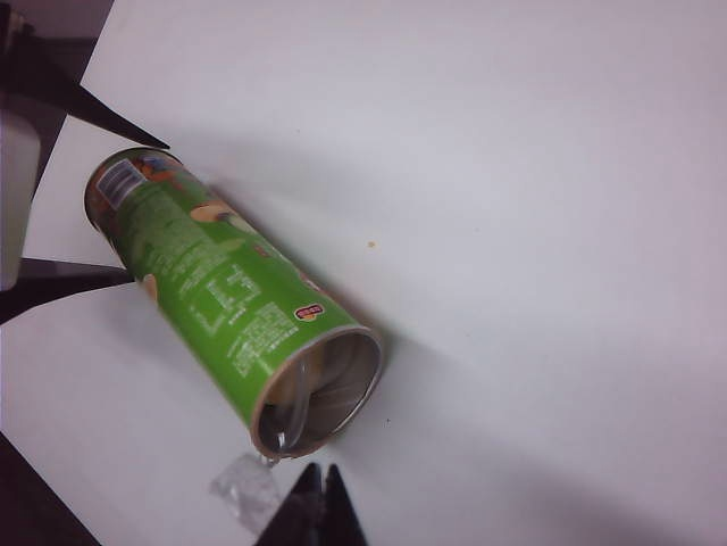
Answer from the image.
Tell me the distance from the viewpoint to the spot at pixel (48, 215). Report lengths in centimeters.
50.0 cm
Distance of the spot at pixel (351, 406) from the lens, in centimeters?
25.1 cm
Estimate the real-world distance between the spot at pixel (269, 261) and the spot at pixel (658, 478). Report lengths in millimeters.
180 mm
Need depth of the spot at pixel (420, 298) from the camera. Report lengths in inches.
10.1 in
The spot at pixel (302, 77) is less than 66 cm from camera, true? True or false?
true
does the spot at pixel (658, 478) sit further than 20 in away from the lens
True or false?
false
